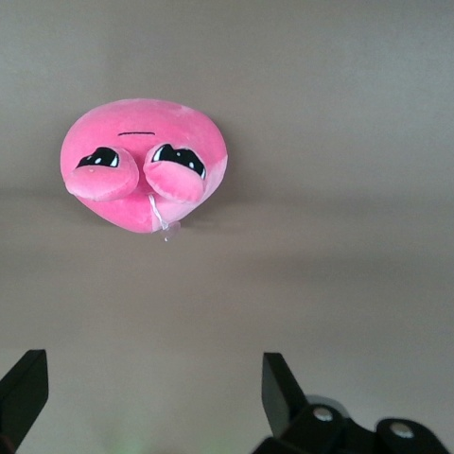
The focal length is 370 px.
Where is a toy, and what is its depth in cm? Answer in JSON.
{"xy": [144, 160], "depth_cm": 33.8}
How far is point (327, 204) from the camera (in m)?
0.502
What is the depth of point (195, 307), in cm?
55.3
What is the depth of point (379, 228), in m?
0.509
